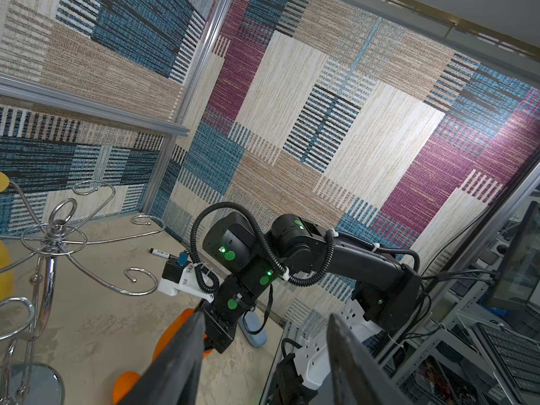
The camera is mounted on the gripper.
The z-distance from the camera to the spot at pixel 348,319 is 47 cm.
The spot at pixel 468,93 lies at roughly 60 cm from the camera.
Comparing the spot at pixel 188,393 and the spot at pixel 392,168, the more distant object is the spot at pixel 392,168.
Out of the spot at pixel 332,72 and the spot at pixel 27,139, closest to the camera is the spot at pixel 27,139.
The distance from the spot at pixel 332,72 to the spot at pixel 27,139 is 81 cm.
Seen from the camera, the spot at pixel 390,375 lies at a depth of 175 cm.
